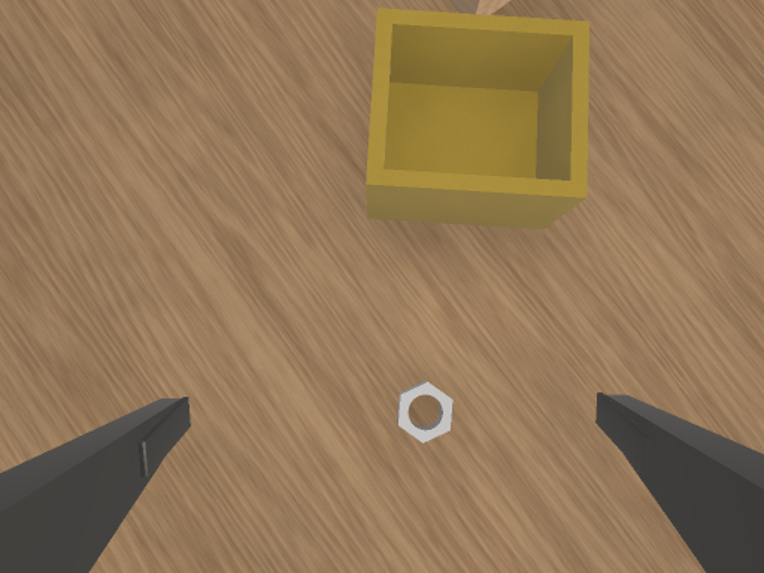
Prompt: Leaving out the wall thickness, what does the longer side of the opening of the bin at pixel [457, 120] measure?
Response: around 6.0 cm

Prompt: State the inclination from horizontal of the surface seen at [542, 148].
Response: around 88 deg

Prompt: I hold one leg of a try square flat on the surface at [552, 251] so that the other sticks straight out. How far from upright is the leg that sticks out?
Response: around 0 deg

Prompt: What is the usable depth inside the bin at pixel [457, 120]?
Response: around 4.0 cm

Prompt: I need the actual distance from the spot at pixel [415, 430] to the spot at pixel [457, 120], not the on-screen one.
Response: around 12.2 cm

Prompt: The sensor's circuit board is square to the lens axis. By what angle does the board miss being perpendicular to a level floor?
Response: around 83 deg

